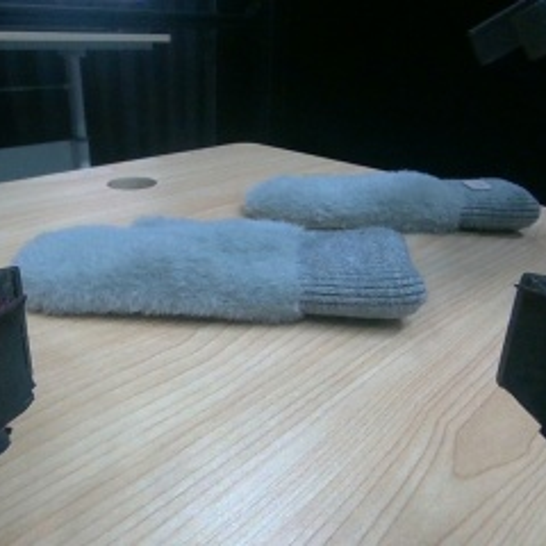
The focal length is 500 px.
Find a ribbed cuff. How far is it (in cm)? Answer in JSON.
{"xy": [360, 271], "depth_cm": 24.4}
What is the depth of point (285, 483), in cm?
16.6
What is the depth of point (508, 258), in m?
0.34
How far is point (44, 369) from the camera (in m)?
0.22
